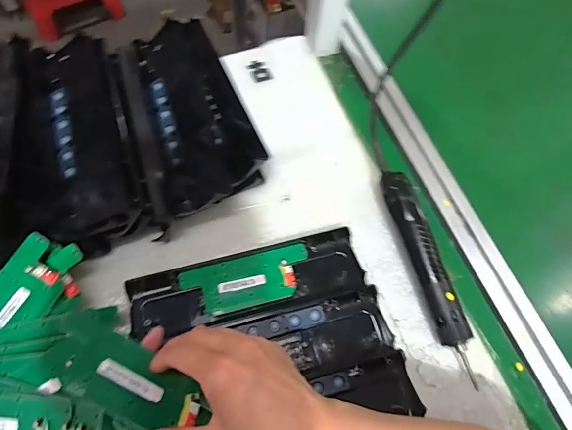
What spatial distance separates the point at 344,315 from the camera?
1.357ft

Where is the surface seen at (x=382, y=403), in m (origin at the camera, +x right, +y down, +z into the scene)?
(0.094, 0.183, 0.380)

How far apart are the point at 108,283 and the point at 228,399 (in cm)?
24.3

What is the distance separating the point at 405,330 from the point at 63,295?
1.140 ft

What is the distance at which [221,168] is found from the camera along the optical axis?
1.561 ft

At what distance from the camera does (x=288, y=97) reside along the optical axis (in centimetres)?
55.0

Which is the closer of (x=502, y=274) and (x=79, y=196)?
(x=79, y=196)

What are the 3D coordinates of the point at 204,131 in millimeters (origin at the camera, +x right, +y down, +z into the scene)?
(-100, -102, 476)

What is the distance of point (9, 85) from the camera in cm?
41.1

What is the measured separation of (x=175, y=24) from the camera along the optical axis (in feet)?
1.634

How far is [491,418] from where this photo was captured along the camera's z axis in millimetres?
384

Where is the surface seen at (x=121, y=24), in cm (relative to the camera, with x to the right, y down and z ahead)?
(-72.2, -83.8, 171.5)

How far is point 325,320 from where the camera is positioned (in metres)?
0.412

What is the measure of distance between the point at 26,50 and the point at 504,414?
651 mm

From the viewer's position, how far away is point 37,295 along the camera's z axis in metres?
0.372

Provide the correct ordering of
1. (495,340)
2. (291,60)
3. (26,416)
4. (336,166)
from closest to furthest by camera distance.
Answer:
(26,416)
(495,340)
(336,166)
(291,60)

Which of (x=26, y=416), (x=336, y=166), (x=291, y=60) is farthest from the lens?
(x=291, y=60)

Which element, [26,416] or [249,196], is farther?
[249,196]

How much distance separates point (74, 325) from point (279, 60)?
438 millimetres

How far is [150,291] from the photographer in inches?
16.10

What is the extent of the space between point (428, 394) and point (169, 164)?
0.363 meters

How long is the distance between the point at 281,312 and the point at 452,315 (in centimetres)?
17.5

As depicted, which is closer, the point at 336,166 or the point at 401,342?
the point at 401,342
